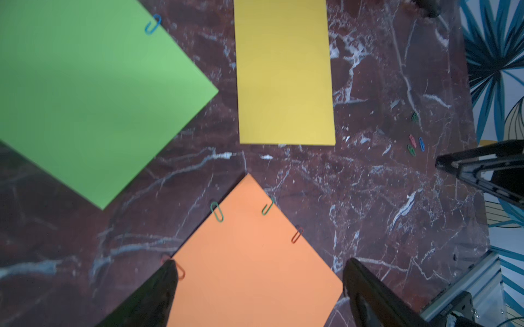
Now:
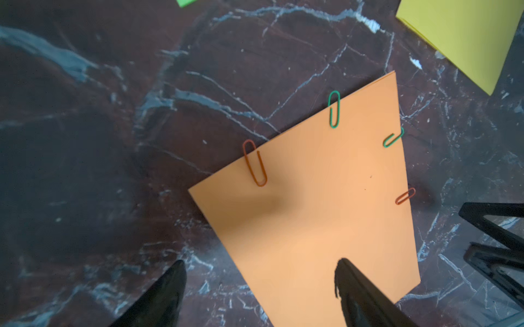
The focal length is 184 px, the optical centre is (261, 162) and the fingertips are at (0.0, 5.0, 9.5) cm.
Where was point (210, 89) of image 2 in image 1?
[131, 239]
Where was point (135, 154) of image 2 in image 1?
[94, 298]
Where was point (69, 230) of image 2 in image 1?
out of view
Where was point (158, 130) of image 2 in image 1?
[104, 277]
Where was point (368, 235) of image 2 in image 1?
[280, 273]
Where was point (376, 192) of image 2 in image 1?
[271, 244]
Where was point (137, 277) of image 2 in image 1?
out of view
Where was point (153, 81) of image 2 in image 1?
[96, 252]
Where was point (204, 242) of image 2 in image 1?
out of view
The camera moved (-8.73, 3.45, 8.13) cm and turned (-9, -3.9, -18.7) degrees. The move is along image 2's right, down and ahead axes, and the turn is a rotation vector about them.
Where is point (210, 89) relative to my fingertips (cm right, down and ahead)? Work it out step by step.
In image 1: (131, 239)
Lens distortion: small, but non-square pixels can throw off triangulation
Estimated depth: about 9.3 cm
Right of the camera: about -2.6 cm
Down from the camera: about -3.5 cm
From the fingertips = (right, down, depth) - fingertips = (-2.6, -3.5, 9.3) - (0.0, 5.0, 9.5) = (-2.6, -8.5, -0.2) cm
If I closed now, would that point be between the fingertips? no
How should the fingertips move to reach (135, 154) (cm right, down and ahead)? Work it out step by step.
In image 1: (94, 298)
Lens distortion: small, but non-square pixels can throw off triangulation
Estimated depth: about 8.8 cm
Right of the camera = (x - centre x) * depth / focal length = (135 - 261) * 8.8 / 184 = -6.0 cm
Down from the camera = (y - centre y) * depth / focal length = (154 - 162) * 8.8 / 184 = -0.4 cm
From the fingertips = (right, down, depth) - fingertips = (-6.0, -0.4, 8.8) - (0.0, 5.0, 9.5) = (-6.0, -5.4, -0.7) cm
If I closed now, would that point be between the fingertips? no
